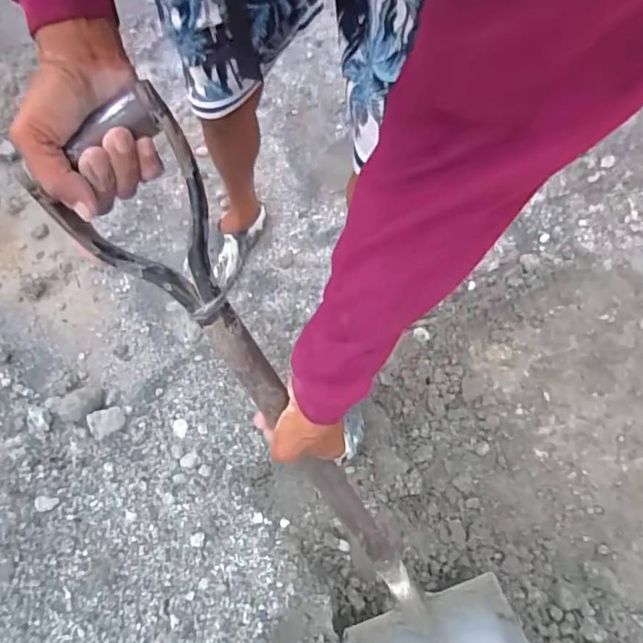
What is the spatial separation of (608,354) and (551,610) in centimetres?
52.9

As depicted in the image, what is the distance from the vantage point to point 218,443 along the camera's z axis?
906 mm

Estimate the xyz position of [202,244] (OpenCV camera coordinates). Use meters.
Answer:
(-0.097, -0.060, 0.402)

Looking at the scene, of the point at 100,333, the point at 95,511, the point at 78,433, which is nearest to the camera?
the point at 95,511

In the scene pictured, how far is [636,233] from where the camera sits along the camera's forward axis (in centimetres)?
127.3

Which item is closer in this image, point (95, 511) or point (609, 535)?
point (95, 511)

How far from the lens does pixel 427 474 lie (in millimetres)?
970

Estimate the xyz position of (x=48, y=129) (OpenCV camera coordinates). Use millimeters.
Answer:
(-180, -124, 325)

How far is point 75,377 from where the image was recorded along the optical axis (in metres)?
0.988

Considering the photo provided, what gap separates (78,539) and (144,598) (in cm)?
15.5

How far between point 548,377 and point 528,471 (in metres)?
0.211

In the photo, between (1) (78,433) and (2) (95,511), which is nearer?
(2) (95,511)

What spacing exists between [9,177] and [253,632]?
3.917 ft

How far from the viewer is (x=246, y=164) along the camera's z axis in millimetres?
891

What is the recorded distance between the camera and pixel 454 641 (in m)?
0.753

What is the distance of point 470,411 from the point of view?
1.032 meters

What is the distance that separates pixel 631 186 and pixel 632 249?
0.615 feet

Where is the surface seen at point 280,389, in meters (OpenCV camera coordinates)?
(-0.041, 0.067, 0.477)

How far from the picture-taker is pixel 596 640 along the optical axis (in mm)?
851

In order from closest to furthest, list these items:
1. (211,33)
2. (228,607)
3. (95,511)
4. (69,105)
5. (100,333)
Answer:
(69,105), (211,33), (228,607), (95,511), (100,333)

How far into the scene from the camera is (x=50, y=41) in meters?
0.329

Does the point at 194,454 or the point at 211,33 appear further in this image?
the point at 194,454

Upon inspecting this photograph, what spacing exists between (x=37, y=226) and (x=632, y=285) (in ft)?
4.428
